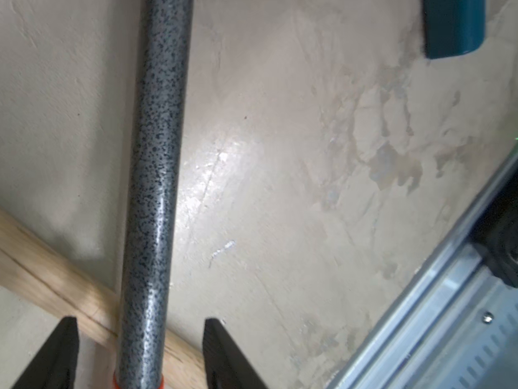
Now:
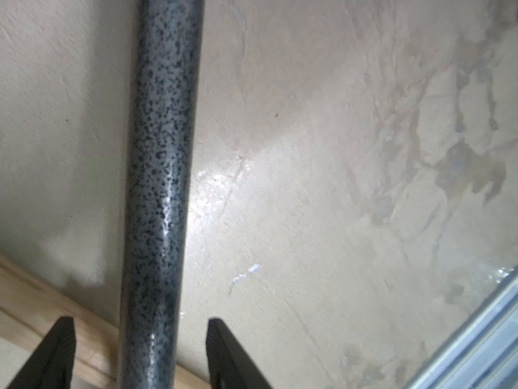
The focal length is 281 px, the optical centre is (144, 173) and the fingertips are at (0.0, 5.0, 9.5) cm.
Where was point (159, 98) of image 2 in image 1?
[159, 94]
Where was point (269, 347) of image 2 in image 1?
[242, 315]
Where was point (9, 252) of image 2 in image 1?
[25, 224]
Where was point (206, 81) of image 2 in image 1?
[191, 88]
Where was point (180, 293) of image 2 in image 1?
[170, 268]
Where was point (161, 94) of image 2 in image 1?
[160, 91]
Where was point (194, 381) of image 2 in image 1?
[181, 342]
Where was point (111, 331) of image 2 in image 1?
[112, 294]
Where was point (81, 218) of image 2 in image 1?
[86, 197]
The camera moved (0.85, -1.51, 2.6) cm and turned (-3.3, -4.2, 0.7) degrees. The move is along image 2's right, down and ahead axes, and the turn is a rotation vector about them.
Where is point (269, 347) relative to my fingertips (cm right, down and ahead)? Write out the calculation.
Match in image 1: (242, 315)
Lens distortion: small
Without the rotation = (242, 315) rotated by (3.3, 4.2, -0.7) degrees = (264, 298)
Disparity in y = 298 − 347 = -49 px
Pixels from centre = 298 − 173 = 125 px
Depth = (focal length × move down − pixels from centre × move ahead) ÷ disparity = (281 × (-1.51) − 125 × 2.6) ÷ (-49) = (-424.31 − 325) ÷ (-49) = -749.31 ÷ (-49) = 15.3 cm
Right of the camera ≈ 6.9 cm
Down from the camera ≈ 8.9 cm
From the fingertips = (right, down, depth) − fingertips = (6.9, 8.9, 15.3) − (0.0, 5.0, 9.5) = (6.9, 3.9, 5.8) cm
Would the fingertips close on that exact spot? no
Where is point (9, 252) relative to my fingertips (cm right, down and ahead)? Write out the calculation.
Match in image 1: (25, 224)
Lens distortion: small
Without the rotation = (25, 224) rotated by (3.3, 4.2, -0.7) degrees = (50, 208)
Disparity in y = 208 − 252 = -44 px
Pixels from centre = 208 − 173 = 35 px
Depth = (focal length × move down − pixels from centre × move ahead) ÷ disparity = (281 × (-1.51) − 35 × 2.6) ÷ (-44) = (-424.31 − 91) ÷ (-44) = -515.31 ÷ (-44) = 11.7 cm
Right of the camera ≈ -5.6 cm
Down from the camera ≈ 3.1 cm
From the fingertips = (right, down, depth) − fingertips = (-5.6, 3.1, 11.7) − (0.0, 5.0, 9.5) = (-5.6, -1.9, 2.2) cm
Would the fingertips close on that exact spot? no
